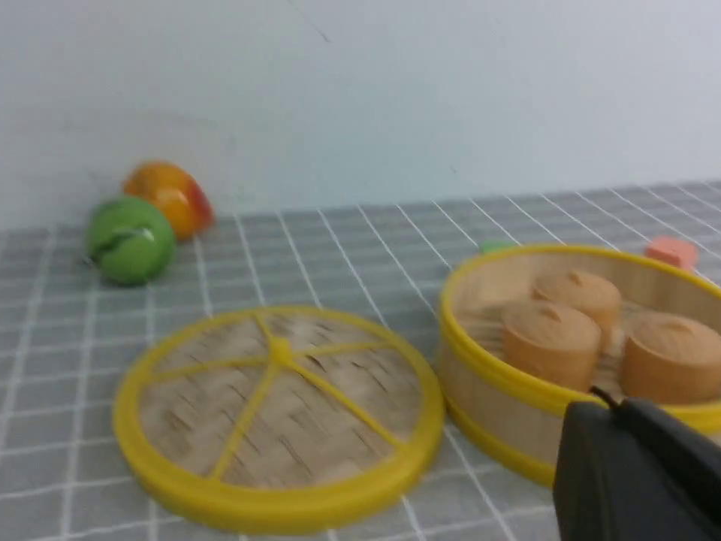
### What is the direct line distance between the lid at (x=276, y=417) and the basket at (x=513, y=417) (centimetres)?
Best guess: 14.2 cm.

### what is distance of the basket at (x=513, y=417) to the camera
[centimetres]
It's roughly 40.8 cm from the lens.

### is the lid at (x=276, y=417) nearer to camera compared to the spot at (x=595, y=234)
Yes

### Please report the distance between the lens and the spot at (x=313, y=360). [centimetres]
About 45.1 cm from the camera.

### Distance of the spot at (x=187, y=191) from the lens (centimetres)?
Maybe 68.3 cm.

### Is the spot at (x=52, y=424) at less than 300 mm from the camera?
No

